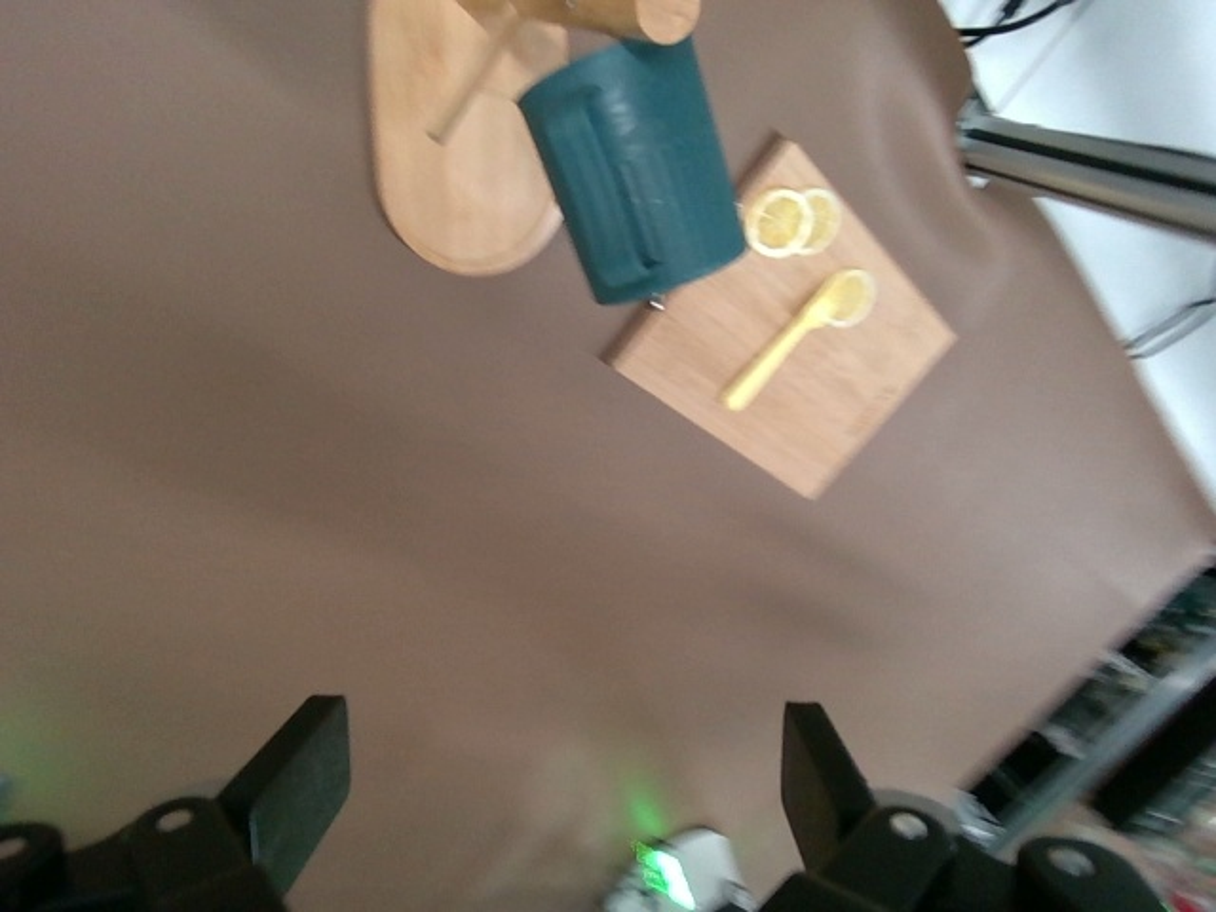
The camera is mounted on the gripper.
Tell me the width of the cup at [633, 171] in the real world. Roughly is fine. 7 cm.
Depth estimate for the cup at [633, 171], please. Roughly is fine. 29 cm.
